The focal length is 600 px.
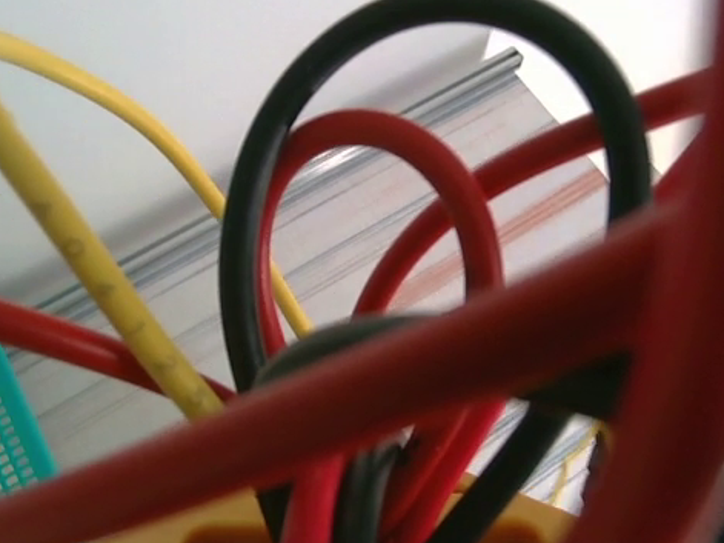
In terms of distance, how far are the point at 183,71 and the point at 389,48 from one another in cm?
34.7

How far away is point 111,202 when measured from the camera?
0.842 metres

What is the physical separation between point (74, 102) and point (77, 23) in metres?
0.102

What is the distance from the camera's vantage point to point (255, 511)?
72mm

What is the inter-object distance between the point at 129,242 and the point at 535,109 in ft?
2.254

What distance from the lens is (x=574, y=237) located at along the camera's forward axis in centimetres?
91.7

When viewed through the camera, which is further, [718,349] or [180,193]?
[180,193]

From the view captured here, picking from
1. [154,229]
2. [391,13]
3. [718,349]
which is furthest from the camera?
[154,229]

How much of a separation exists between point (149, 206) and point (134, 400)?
28.8 centimetres

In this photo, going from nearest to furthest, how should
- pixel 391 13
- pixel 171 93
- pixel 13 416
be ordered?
1. pixel 391 13
2. pixel 13 416
3. pixel 171 93

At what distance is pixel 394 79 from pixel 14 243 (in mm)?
631

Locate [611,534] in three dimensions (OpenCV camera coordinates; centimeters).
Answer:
(2.0, 2.1, 4.7)

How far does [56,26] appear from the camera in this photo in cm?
58.0

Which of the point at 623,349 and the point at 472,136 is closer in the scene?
the point at 623,349

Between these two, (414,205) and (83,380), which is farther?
(414,205)

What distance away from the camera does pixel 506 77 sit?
3.329ft

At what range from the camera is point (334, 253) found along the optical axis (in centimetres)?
90.9

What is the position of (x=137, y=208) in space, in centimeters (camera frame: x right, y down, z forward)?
(-33.7, -9.5, 89.0)

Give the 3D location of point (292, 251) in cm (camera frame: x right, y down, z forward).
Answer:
(-10.5, -3.1, 91.1)

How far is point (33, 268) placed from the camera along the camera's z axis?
870 millimetres

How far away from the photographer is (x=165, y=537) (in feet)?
0.223

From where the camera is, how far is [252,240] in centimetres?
7.7

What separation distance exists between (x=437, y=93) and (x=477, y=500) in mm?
994
